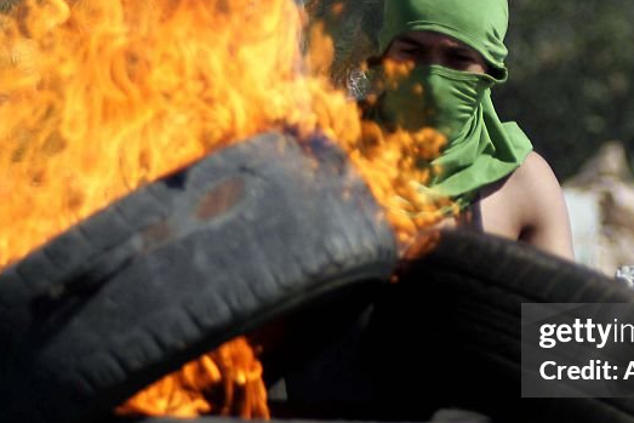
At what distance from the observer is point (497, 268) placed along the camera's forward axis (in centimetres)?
690

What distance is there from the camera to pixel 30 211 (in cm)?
793

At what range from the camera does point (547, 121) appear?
48744mm

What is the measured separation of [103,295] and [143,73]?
1724 millimetres

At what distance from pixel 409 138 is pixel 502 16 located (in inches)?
23.7

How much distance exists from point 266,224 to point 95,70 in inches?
69.0

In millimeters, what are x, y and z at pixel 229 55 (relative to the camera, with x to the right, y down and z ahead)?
(-203, -364, 7773)

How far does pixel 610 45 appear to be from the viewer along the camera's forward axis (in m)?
48.4

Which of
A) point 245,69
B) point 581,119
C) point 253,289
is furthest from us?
point 581,119

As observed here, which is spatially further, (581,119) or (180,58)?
(581,119)

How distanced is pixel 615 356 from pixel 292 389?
121 centimetres

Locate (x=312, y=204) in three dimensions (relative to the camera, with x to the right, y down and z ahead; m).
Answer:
(-0.01, -0.01, 6.42)

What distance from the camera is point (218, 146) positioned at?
7.27 meters

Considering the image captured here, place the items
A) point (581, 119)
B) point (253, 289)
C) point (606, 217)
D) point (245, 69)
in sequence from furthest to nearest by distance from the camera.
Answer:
point (581, 119) → point (606, 217) → point (245, 69) → point (253, 289)

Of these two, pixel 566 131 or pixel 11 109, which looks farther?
pixel 566 131

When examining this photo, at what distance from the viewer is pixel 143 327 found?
610 centimetres

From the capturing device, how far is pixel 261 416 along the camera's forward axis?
746 centimetres

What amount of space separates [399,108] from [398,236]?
1202 mm

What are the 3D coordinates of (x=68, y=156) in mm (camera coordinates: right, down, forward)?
(-580, -127, 7794)

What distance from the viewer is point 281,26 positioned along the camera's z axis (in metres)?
8.11

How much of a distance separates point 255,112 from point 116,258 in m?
1.35

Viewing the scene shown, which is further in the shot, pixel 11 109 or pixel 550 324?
pixel 11 109

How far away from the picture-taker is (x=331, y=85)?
8.09 metres
